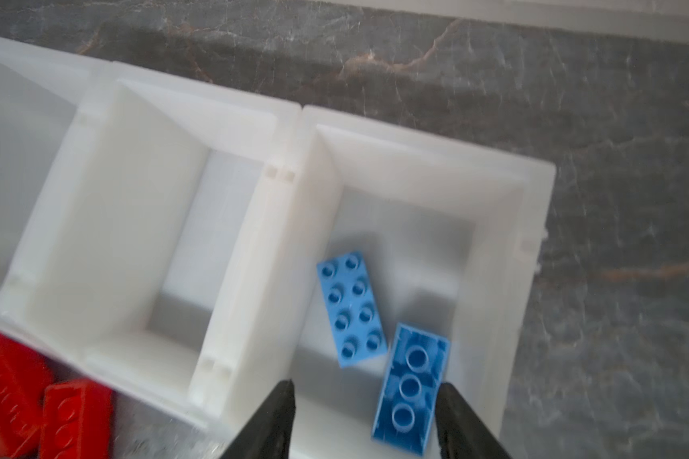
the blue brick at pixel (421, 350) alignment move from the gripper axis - right by 1.4 inches and down by 1.6 inches
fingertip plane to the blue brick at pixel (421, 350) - 2.2 inches
